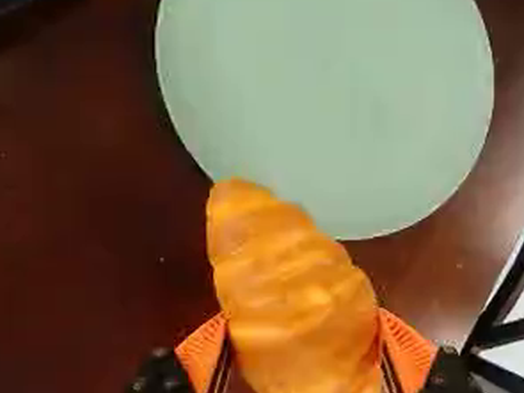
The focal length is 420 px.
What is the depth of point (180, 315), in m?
0.287
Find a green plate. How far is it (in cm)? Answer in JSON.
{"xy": [322, 48], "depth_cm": 31.5}
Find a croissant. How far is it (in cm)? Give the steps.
Location: (279, 272)
Endpoints: (233, 346), (375, 298)
Span in the image = √((375 − 233)² + (346 − 298)²) = 150 px
Physical span ≈ 6.1 cm
Distance = focal length × physical span / span in the image = 420 × 6.1 / 150 = 17.1 cm
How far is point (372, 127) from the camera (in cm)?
32.4
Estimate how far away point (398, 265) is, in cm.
32.9
